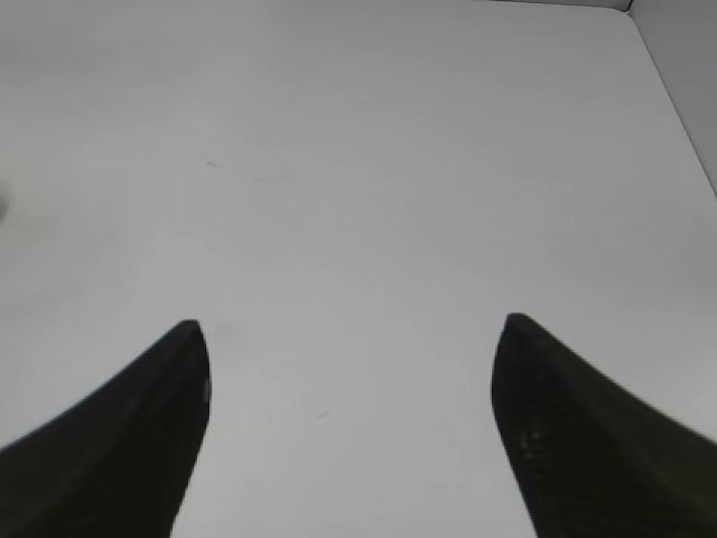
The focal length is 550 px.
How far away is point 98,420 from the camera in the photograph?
80 mm

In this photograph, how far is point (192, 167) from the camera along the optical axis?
0.442 m

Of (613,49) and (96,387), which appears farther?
(613,49)

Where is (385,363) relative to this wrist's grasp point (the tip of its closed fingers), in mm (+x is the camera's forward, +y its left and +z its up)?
(220, -17, -46)

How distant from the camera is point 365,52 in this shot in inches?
21.48

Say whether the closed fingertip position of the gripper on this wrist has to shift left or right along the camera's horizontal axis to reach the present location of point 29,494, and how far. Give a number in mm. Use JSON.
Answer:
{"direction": "left", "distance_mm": 36}

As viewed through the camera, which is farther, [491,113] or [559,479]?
[491,113]

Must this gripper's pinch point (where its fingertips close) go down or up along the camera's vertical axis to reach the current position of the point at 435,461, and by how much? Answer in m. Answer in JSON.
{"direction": "down", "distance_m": 0.092}

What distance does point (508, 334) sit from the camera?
0.367 feet

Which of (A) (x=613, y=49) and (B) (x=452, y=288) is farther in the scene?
(A) (x=613, y=49)

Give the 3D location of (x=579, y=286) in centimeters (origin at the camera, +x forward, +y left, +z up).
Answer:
(38.1, -15.1, -2.6)

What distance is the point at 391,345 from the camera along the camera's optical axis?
13.72 inches

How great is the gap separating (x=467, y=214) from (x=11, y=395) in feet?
1.050

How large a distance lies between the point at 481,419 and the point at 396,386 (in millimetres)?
53

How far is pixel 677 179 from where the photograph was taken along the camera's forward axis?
0.447 meters

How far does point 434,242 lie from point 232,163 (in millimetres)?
176

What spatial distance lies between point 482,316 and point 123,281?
241 millimetres

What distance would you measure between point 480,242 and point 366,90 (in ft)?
0.641

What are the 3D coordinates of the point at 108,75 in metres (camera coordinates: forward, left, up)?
(0.511, 0.233, 0.159)

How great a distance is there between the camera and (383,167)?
0.448 metres

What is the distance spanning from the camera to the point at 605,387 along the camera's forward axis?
0.090m

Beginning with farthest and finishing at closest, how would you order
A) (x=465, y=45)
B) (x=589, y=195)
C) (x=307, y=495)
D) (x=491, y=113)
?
(x=465, y=45), (x=491, y=113), (x=589, y=195), (x=307, y=495)

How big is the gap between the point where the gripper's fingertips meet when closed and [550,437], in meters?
0.043

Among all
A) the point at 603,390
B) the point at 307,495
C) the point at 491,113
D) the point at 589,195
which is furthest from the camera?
the point at 491,113

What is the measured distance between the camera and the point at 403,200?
1.400 feet

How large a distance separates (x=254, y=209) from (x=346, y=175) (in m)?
0.079

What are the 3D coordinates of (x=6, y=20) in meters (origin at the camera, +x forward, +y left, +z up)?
(0.561, 0.360, 0.231)
